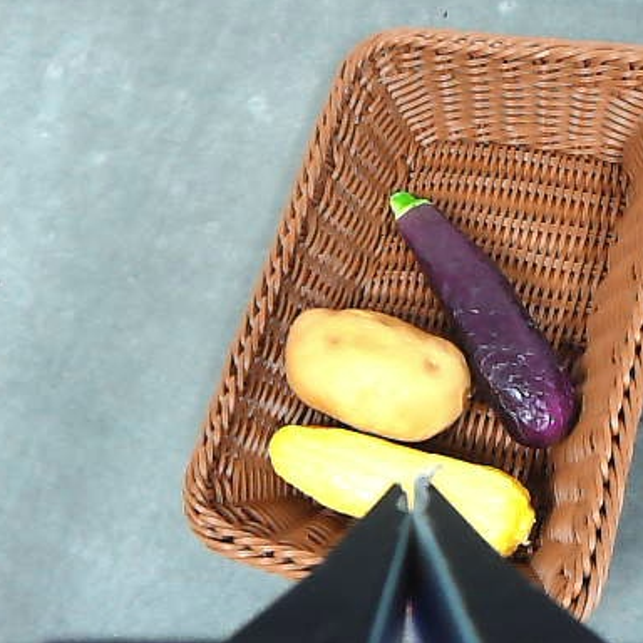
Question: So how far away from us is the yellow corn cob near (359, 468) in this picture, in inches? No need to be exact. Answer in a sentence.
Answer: The yellow corn cob near (359, 468) sits 14 in from the camera.

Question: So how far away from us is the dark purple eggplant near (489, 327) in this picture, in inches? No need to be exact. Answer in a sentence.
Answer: The dark purple eggplant near (489, 327) sits 14 in from the camera.

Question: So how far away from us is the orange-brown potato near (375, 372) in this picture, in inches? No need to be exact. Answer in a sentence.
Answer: The orange-brown potato near (375, 372) sits 14 in from the camera.

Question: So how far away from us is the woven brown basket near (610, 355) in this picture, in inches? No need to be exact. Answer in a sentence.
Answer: The woven brown basket near (610, 355) sits 14 in from the camera.

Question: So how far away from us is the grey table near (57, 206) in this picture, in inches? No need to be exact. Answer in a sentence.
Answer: The grey table near (57, 206) sits 20 in from the camera.

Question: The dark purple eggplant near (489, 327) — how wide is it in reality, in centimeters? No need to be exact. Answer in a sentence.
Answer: The dark purple eggplant near (489, 327) has a width of 3 cm.

